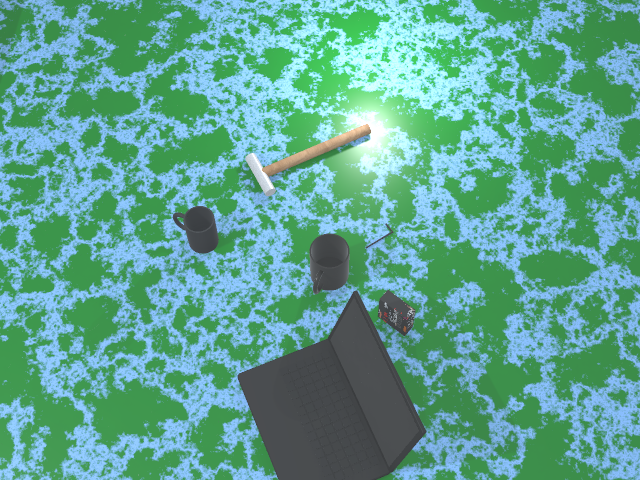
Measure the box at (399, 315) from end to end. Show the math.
Real size ≈ 8.8 cm
Edges: (379, 300), (412, 325)
Size in the image = sqrt((412 - 379)^2 + (325 - 300)^2) = 41 px
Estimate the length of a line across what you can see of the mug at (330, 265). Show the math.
Real size ≈ 12.5 cm
Edges: (330, 233), (330, 290)
Size in the image = 290 - 233 = 57 px
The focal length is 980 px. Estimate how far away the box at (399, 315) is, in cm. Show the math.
Distance = focal length * real size / size in the image = 980 * 8.8 / 41 = 210.3 cm
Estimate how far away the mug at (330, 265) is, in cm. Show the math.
Distance = focal length * real size / size in the image = 980 * 12.5 / 57 = 214.9 cm
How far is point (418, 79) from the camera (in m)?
2.42
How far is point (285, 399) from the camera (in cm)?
201.0
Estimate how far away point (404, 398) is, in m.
1.82
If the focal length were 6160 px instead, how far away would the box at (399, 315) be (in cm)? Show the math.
Distance = focal length * real size / size in the image = 6160 * 8.8 / 41 = 1322.1 cm
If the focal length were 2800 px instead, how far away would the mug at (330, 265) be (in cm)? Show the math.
Distance = focal length * real size / size in the image = 2800 * 12.5 / 57 = 614.0 cm
